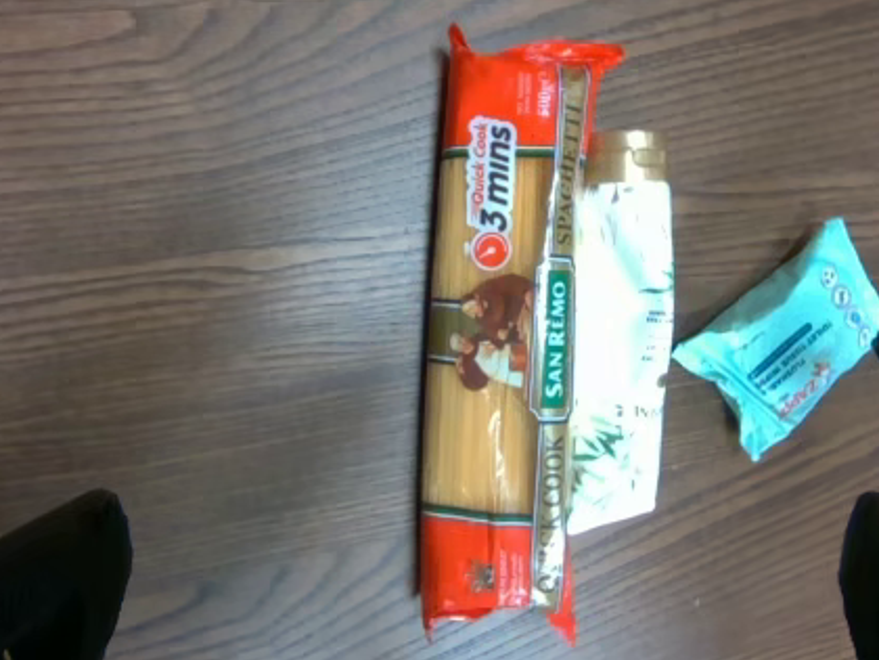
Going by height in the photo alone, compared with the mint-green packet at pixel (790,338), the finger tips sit lower.
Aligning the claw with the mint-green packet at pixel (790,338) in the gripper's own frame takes 7.2 inches right and 4.9 inches down.
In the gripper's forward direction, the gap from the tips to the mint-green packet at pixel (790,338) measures 10.5 inches.
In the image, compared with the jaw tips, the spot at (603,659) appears lower.
